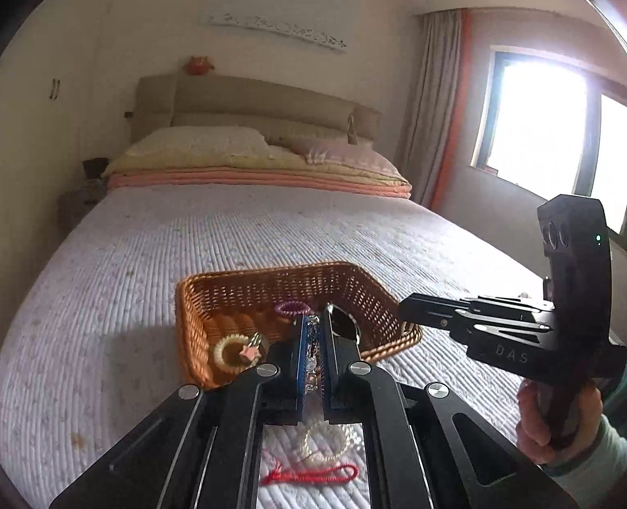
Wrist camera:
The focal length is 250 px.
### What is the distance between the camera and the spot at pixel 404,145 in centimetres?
It's about 215 cm away.

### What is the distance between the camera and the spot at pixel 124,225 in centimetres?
It's about 52 cm away.

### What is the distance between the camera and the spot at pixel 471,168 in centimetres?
It's about 162 cm away.

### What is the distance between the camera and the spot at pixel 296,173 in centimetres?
It's about 118 cm away.

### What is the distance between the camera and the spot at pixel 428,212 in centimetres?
It's about 133 cm away.

